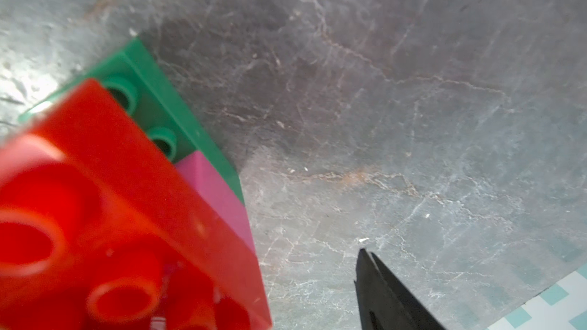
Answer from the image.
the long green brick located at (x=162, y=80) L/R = left
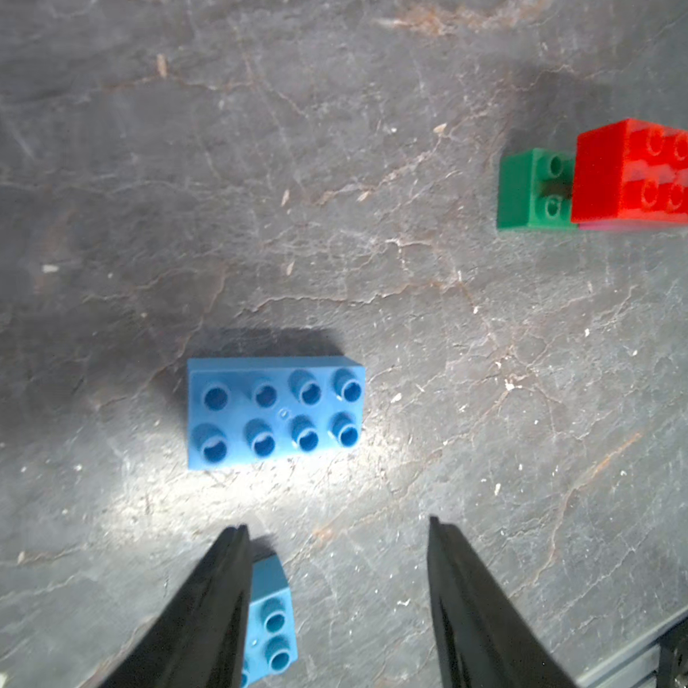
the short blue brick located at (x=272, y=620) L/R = left
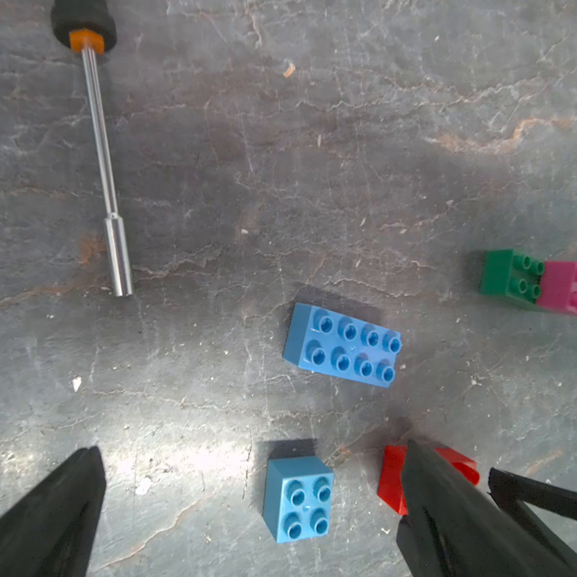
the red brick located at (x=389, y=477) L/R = right
